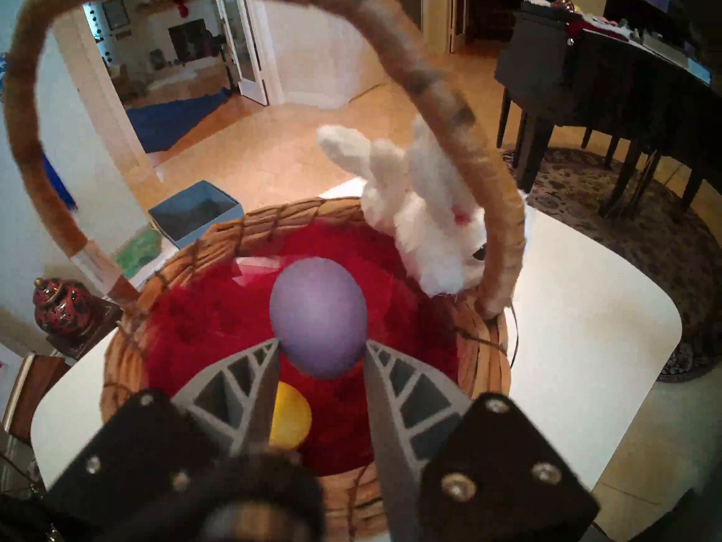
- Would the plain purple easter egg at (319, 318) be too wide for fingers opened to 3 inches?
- No.
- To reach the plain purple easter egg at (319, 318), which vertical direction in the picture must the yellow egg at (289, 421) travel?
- Up.
